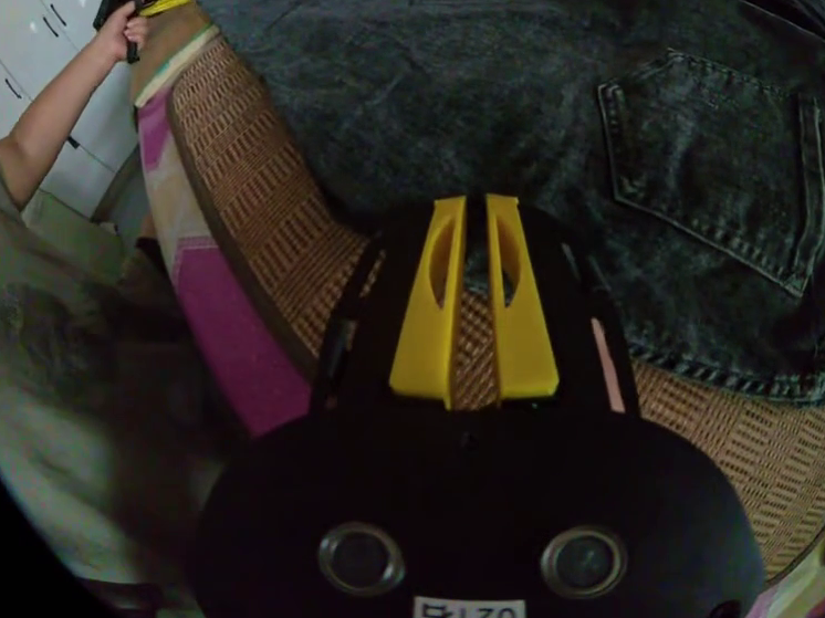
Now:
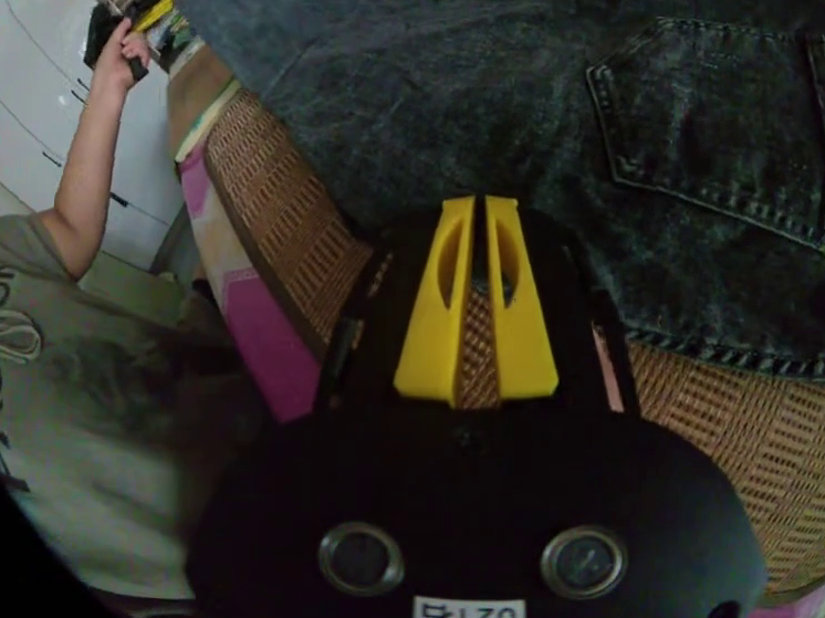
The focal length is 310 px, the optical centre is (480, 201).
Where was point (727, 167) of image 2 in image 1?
[717, 203]
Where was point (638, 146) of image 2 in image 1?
[641, 169]
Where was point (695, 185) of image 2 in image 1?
[687, 214]
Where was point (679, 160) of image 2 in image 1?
[676, 190]
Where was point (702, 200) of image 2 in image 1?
[693, 230]
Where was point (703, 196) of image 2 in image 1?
[694, 226]
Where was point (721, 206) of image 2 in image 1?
[708, 237]
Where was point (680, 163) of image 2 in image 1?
[677, 192]
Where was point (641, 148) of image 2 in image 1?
[644, 172]
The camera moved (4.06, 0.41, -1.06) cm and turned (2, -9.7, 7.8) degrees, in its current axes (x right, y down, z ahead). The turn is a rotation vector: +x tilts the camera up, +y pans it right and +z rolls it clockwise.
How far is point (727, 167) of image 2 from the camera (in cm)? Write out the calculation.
Same point in image 1: (717, 203)
Lens distortion: too large to triangulate
Estimated depth ≈ 18.2 cm
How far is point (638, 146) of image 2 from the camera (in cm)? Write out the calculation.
Same point in image 1: (641, 169)
Lens distortion: too large to triangulate
Estimated depth ≈ 21.6 cm
